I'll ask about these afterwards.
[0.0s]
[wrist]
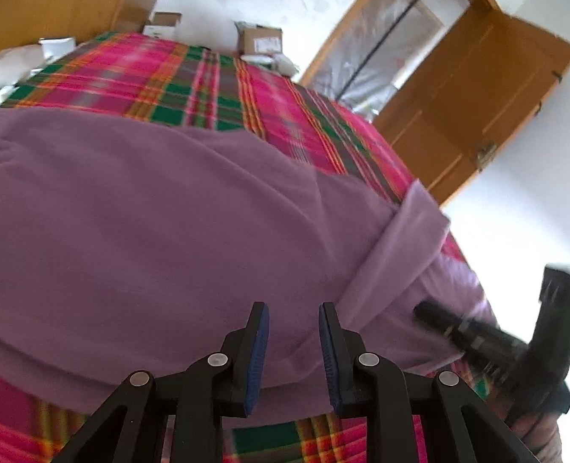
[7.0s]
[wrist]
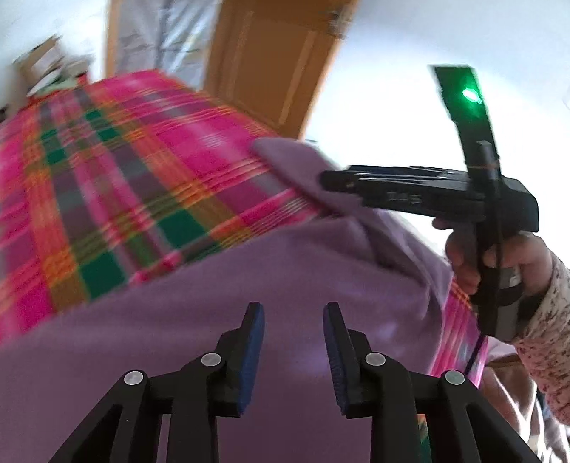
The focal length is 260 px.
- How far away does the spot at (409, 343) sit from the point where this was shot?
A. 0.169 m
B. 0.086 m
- A. 0.169 m
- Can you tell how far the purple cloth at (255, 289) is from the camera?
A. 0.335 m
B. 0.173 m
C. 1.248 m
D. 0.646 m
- B. 0.173 m
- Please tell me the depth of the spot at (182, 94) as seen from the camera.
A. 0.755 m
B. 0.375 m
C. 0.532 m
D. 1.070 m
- B. 0.375 m
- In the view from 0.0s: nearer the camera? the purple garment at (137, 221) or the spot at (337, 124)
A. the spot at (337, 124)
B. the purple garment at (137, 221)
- B. the purple garment at (137, 221)
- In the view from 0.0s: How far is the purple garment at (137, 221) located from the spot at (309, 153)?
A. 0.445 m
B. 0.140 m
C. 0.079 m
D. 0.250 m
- D. 0.250 m
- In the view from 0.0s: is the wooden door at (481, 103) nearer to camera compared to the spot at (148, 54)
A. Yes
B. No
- B. No
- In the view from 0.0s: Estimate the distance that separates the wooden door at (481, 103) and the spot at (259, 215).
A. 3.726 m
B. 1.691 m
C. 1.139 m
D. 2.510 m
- B. 1.691 m
